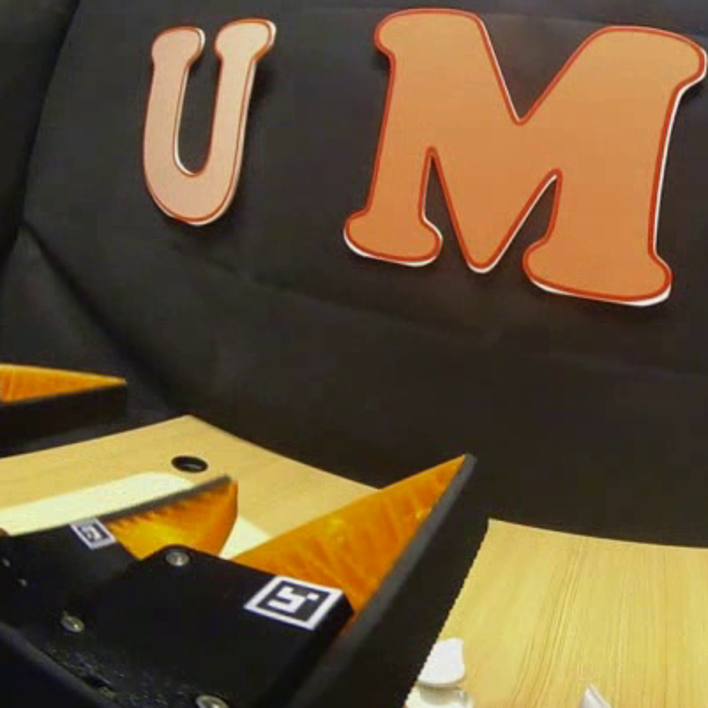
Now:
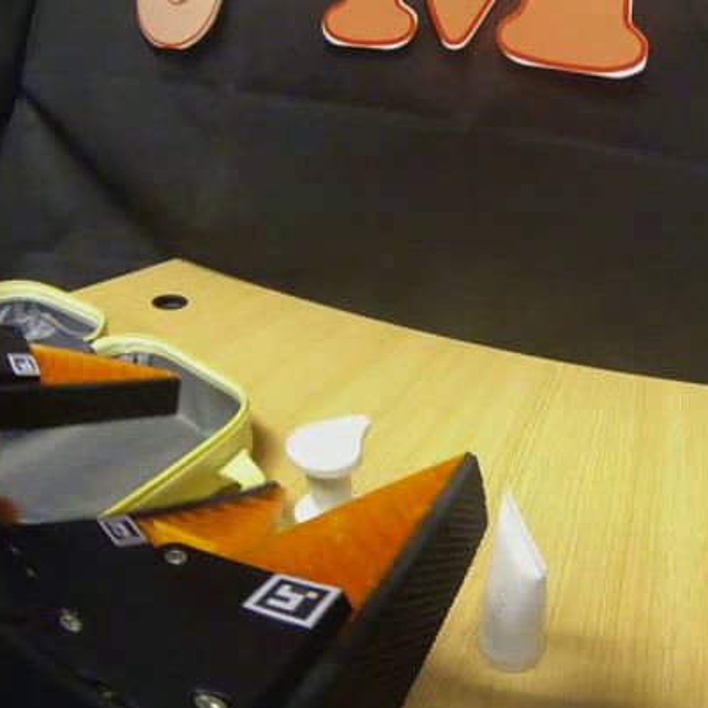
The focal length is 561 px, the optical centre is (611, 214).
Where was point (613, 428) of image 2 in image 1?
[641, 604]
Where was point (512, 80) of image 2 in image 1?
[538, 303]
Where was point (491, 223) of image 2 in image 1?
[519, 426]
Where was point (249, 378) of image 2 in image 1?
hidden
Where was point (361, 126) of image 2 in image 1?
[386, 329]
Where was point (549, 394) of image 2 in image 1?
[578, 575]
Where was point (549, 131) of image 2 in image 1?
[576, 347]
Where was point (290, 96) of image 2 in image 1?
[312, 290]
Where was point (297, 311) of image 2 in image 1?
[321, 487]
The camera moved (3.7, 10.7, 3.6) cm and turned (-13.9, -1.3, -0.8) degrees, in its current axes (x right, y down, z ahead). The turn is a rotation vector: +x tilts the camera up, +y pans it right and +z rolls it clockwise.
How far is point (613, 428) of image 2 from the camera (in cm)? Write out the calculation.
Same point in image 1: (641, 604)
Lens distortion: too large to triangulate
Depth by eye ≈ 53.5 cm
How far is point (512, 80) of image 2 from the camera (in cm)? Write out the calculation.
Same point in image 1: (538, 303)
Lens distortion: too large to triangulate
Depth by eye ≈ 53.5 cm
